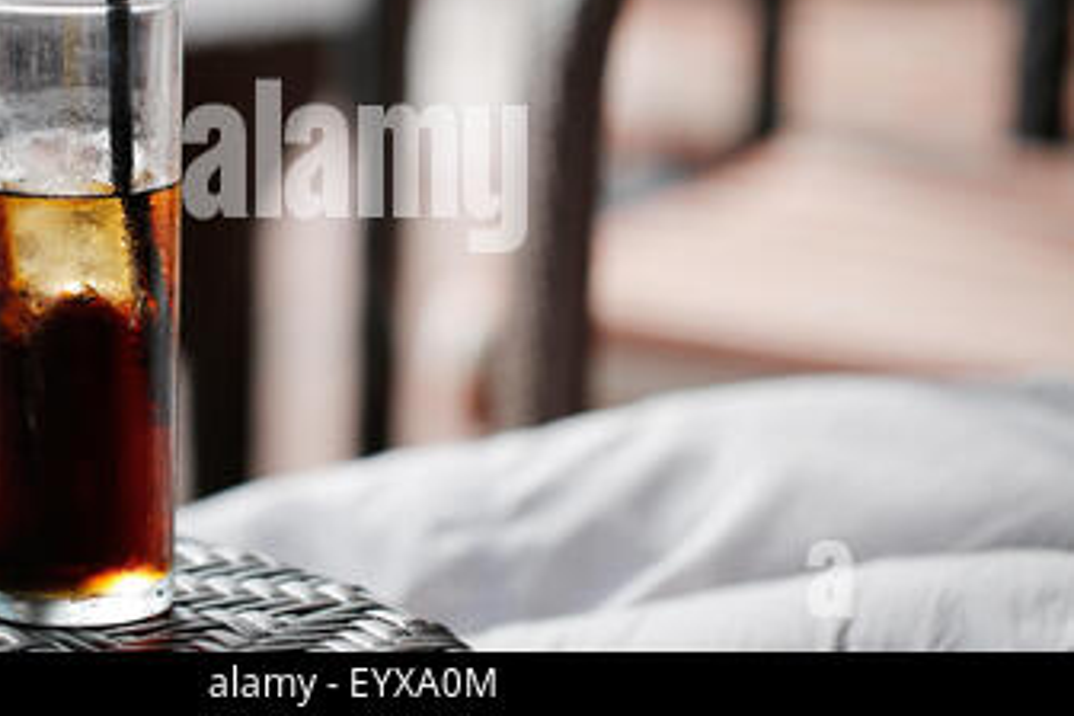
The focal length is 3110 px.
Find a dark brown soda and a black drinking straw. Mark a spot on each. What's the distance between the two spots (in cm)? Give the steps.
Dark brown soda: at (71, 388), depth ≈ 81.1 cm
Black drinking straw: at (123, 27), depth ≈ 80.8 cm
Gap in the image plane ≈ 9.5 cm
Depth gap = 81.1 - 80.8 = 0.3 cm
Straight-line distance = sqrt(gap in the image plane^2 + depth gap^2) = sqrt(9.5^2 + 0.3^2) = 9.5 cm
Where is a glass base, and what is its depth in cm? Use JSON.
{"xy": [81, 605], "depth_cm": 80.7}
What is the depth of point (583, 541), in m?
0.983
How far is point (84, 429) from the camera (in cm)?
81.3
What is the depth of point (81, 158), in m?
0.822
